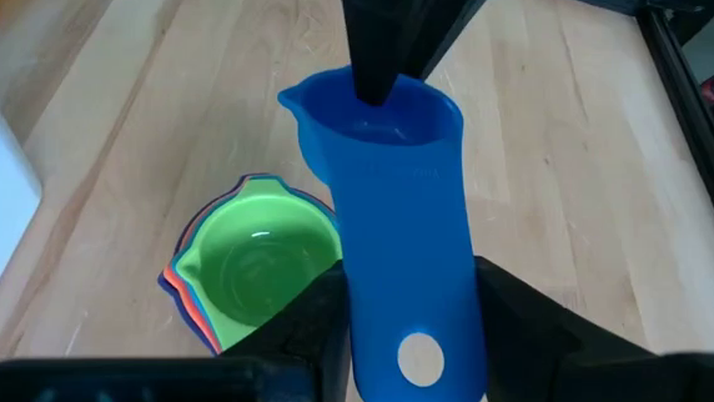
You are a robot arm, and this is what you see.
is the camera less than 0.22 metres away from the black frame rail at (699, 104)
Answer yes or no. no
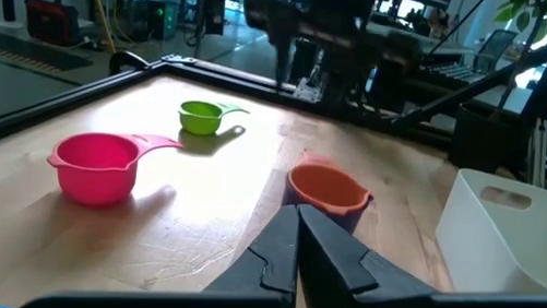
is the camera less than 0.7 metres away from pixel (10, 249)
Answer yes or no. yes
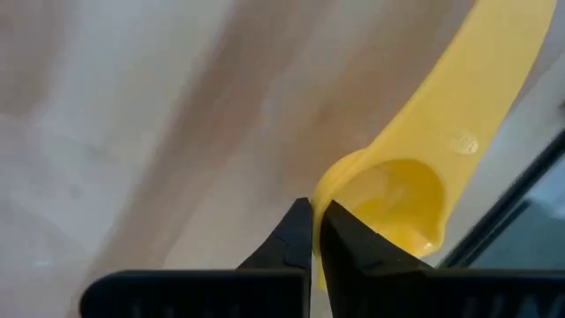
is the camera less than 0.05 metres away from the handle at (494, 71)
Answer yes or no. no
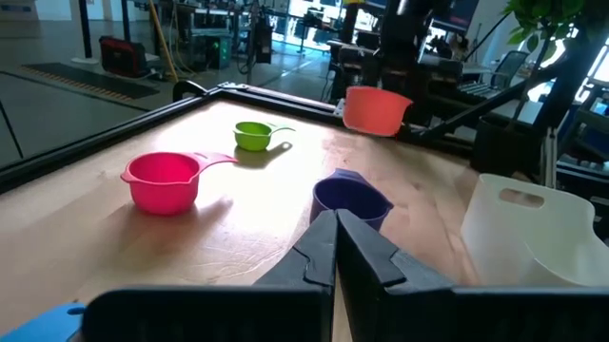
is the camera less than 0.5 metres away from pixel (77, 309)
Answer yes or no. yes
